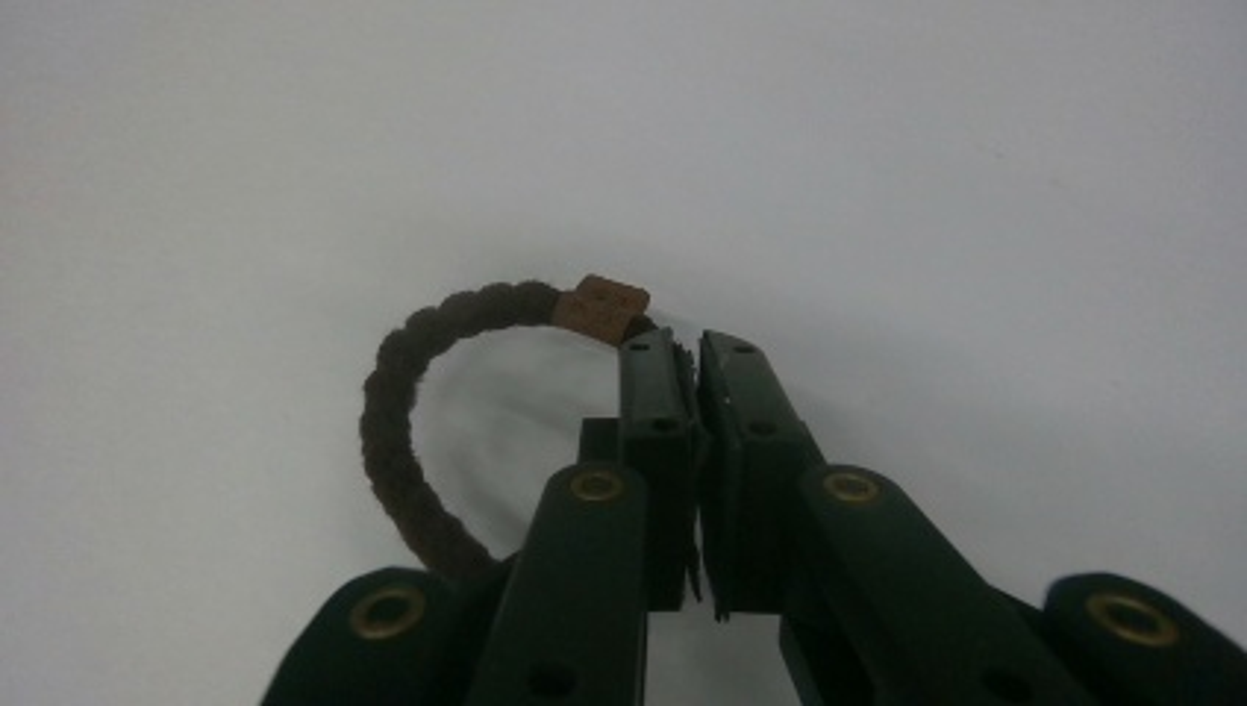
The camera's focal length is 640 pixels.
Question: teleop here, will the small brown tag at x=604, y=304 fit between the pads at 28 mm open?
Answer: Yep.

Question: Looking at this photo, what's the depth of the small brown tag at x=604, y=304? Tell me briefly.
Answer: About 100 mm.

